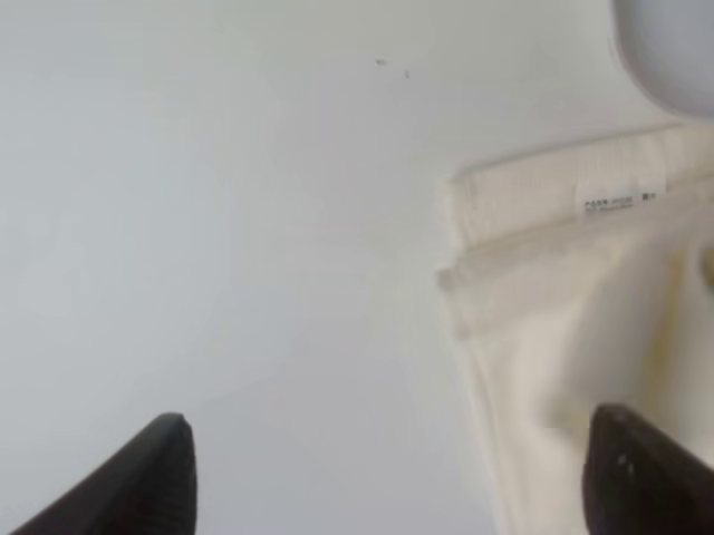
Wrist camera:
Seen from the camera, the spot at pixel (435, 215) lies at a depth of 0.23 m.
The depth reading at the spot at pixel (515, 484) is 0.25 m.
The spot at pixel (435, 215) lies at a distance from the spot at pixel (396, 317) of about 0.04 m.
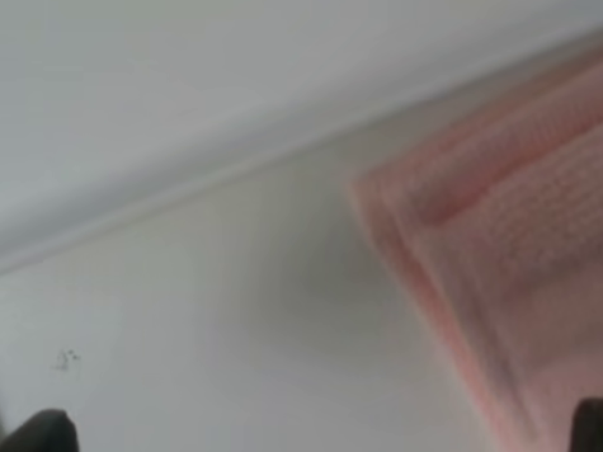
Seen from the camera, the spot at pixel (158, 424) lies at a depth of 0.16 m.
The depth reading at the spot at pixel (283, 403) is 0.16 m.
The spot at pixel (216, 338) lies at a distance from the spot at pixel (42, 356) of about 0.04 m.
